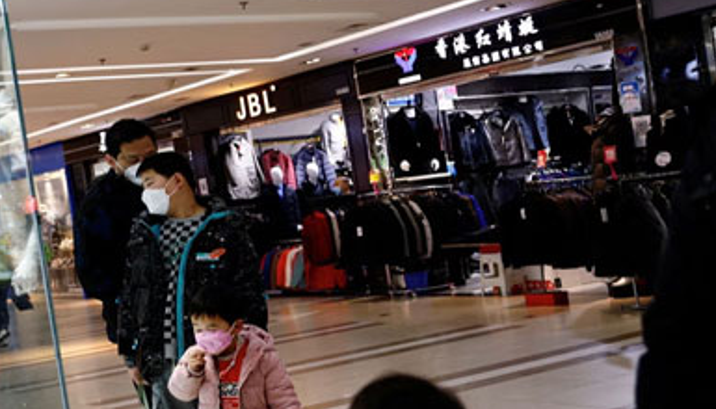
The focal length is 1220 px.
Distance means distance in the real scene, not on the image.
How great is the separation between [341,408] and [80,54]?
5961 millimetres

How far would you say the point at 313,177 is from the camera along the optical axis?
15715 mm

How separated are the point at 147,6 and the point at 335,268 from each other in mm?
5153

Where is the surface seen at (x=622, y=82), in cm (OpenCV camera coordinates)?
(233, -107, 1096)

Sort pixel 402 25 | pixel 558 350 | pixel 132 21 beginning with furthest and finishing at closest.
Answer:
pixel 402 25 → pixel 132 21 → pixel 558 350

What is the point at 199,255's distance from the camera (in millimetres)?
4071

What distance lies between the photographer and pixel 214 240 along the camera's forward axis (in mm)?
4087

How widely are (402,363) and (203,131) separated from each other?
951 centimetres

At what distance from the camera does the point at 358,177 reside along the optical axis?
14172mm

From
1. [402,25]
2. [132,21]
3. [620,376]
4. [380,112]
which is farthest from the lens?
[380,112]

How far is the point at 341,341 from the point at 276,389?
5.84 metres

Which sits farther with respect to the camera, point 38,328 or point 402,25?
point 402,25

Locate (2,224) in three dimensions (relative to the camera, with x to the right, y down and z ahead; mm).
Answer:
(-984, 53, 3330)

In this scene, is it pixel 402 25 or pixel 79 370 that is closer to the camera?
pixel 79 370

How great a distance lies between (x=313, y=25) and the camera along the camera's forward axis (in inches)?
444

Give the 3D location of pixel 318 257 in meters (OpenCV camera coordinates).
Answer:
(-0.42, 0.57, 13.05)

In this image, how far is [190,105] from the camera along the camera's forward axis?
667 inches

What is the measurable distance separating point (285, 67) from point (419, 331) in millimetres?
5703

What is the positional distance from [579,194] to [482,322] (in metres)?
1.40

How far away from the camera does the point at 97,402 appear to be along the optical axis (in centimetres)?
804

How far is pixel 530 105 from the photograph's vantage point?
14453mm

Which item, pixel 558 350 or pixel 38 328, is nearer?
pixel 38 328

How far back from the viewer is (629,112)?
10903 mm
